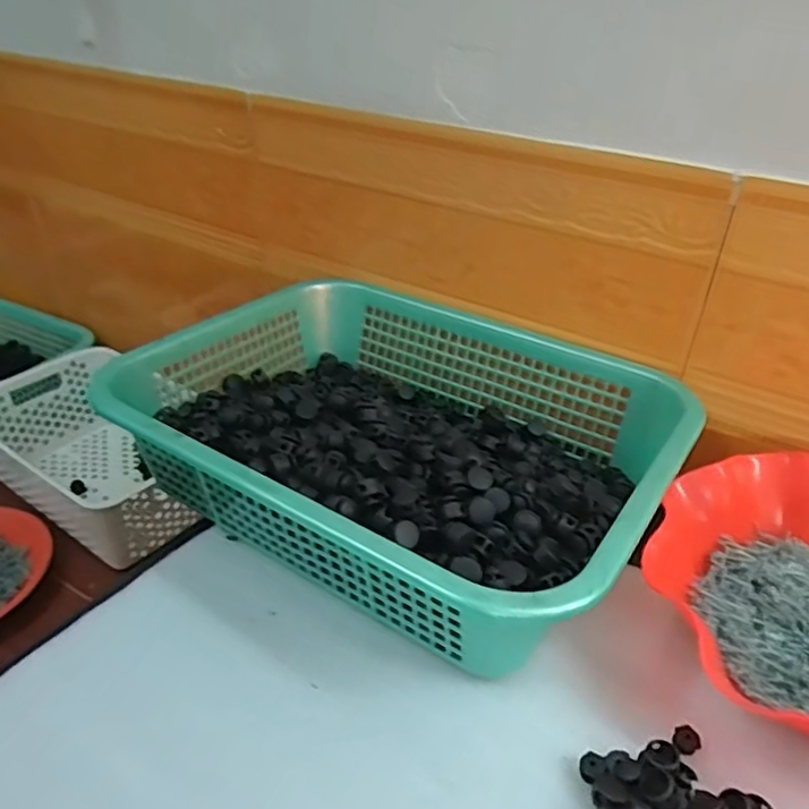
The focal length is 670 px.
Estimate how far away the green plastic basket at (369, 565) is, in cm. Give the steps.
Edge pixels: (156, 341), (605, 597)
Real span ~ 39.7 cm
Apparent span = sqrt((605 - 156)**2 + (597 - 341)**2) = 517 px
Distance = focal length * real span / apparent span = 670 * 39.7 / 517 = 51.4 cm
